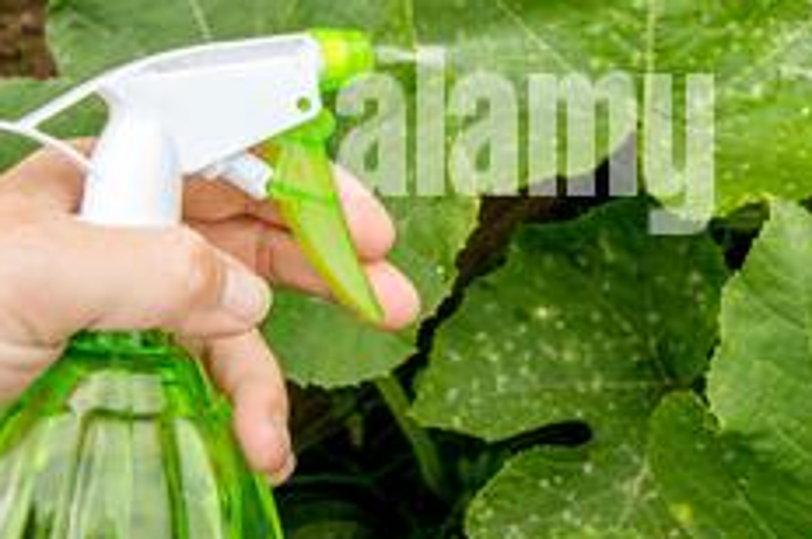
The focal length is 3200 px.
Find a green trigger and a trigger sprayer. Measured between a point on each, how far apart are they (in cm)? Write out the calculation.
Green trigger: pixel (320, 211), depth ≈ 87.2 cm
Trigger sprayer: pixel (138, 411), depth ≈ 87.4 cm
Offset across the image ≈ 7.4 cm
Depth offset = 87.4 - 87.2 = 0.2 cm
Distance = sqrt(offset across the image^2 + depth offset^2) = sqrt(7.4^2 + 0.2^2) = 7.4 cm
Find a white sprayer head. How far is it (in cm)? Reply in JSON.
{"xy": [183, 124], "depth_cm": 84.2}
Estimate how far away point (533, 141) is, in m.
1.026
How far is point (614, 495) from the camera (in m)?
1.049
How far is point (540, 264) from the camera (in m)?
1.076
